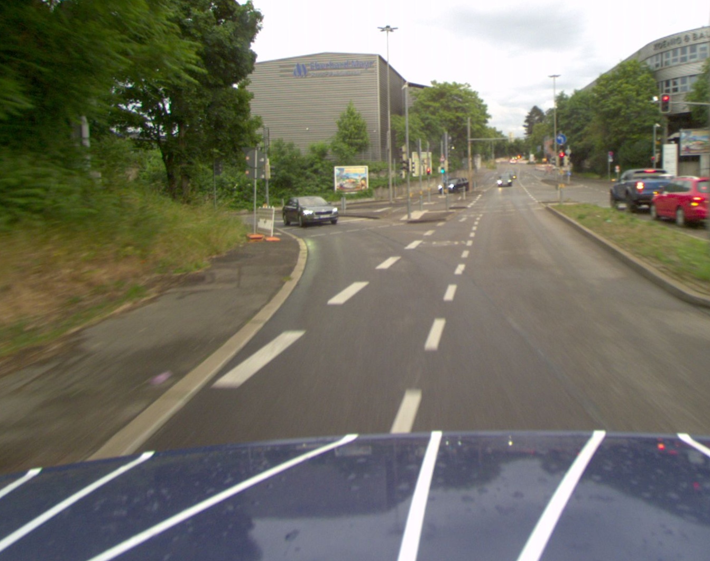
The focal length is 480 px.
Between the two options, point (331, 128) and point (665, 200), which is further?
point (331, 128)

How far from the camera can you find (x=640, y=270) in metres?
7.08

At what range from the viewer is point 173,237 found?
38.3 feet

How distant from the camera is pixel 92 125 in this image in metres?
10.7

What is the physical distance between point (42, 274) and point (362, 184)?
148 ft

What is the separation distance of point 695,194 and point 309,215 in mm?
15888

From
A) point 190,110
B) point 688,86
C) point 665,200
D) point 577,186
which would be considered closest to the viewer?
point 665,200

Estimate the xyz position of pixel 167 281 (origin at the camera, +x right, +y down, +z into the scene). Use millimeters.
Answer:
(-3385, -75, 9902)

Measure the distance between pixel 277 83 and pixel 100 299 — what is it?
2228 inches

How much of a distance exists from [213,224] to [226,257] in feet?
6.04

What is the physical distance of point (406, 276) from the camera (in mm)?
9300

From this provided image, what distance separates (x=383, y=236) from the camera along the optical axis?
658 inches

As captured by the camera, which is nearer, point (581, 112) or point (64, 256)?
point (64, 256)

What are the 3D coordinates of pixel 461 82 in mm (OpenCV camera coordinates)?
(15249, -27828, 63531)

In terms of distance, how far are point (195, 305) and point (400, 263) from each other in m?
4.63

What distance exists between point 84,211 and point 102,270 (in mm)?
1084

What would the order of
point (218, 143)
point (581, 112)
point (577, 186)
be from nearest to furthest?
1. point (218, 143)
2. point (577, 186)
3. point (581, 112)

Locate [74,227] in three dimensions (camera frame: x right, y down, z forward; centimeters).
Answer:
(-411, -88, 805)

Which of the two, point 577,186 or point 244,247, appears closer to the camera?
point 244,247

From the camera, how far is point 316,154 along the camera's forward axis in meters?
52.3

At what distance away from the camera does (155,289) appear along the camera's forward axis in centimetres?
915

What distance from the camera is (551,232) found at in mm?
13391

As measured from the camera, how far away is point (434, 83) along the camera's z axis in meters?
65.9
